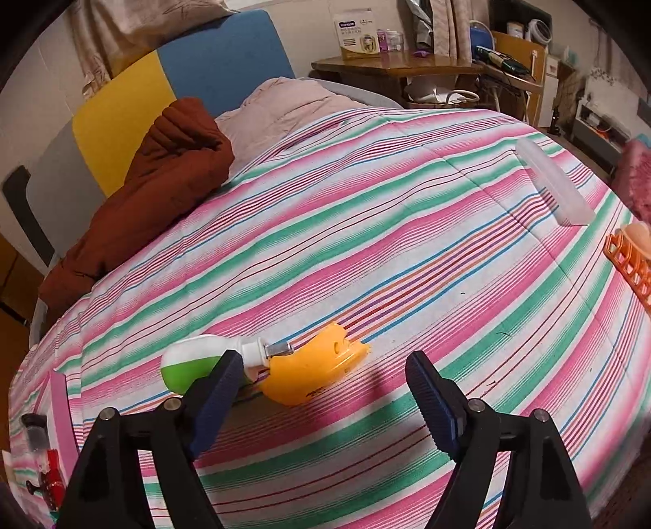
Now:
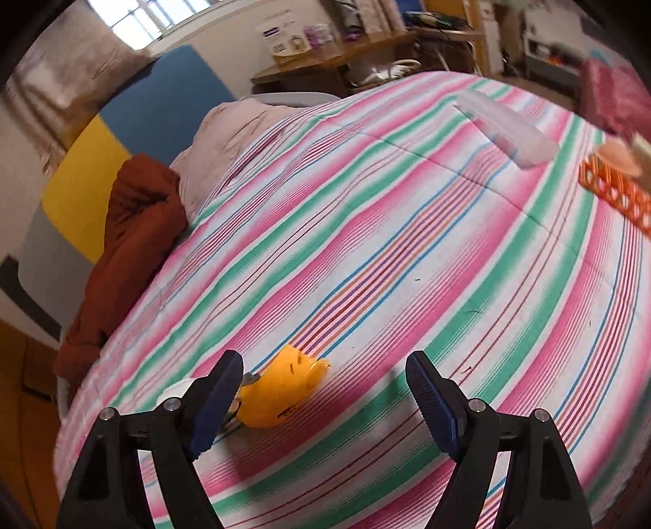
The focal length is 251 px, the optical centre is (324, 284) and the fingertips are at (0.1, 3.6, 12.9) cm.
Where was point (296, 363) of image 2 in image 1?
[341, 343]
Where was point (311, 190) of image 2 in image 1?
[370, 183]
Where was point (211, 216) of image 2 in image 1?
[256, 178]
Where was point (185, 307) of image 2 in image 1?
[209, 260]
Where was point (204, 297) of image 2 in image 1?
[233, 256]
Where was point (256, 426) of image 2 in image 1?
[277, 400]
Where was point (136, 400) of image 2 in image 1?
[125, 345]
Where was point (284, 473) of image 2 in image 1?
[297, 455]
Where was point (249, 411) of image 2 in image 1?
[272, 384]
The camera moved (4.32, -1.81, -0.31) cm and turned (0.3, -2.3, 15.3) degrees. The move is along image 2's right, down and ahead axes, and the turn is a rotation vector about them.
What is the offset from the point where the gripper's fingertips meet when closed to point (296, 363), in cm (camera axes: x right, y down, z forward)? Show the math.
In image 1: (341, 343)
Lens distortion: small
Without the rotation = (341, 343) rotated by (-0.3, 2.3, -15.3) degrees = (366, 337)
Disparity in x = 366 - 296 = 70 px
Pixels from centre = 366 - 324 = 42 px
Depth = (focal length · move right - pixels from centre · move ahead) / disparity = (251 · 4.32 - 42 · (-0.31)) / 70 = (1084.32 - (-13.02)) / 70 = 1097.34 / 70 = 15.7 cm
Right of the camera ≈ -1.8 cm
Down from the camera ≈ 5.1 cm
Offset = (right, down, depth) - fingertips = (-1.8, 5.1, 15.7) - (0.1, 3.6, 12.9) = (-1.9, 1.5, 2.8) cm
Between the fingers? no
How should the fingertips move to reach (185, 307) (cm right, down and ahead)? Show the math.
In image 1: (209, 260)
Lens distortion: too large to triangulate
Depth by eye ≈ 24.6 cm
Right of the camera ≈ -15.3 cm
Down from the camera ≈ 2.4 cm
Offset = (right, down, depth) - fingertips = (-15.3, 2.4, 24.6) - (0.1, 3.6, 12.9) = (-15.4, -1.2, 11.7) cm
Between the fingers? no
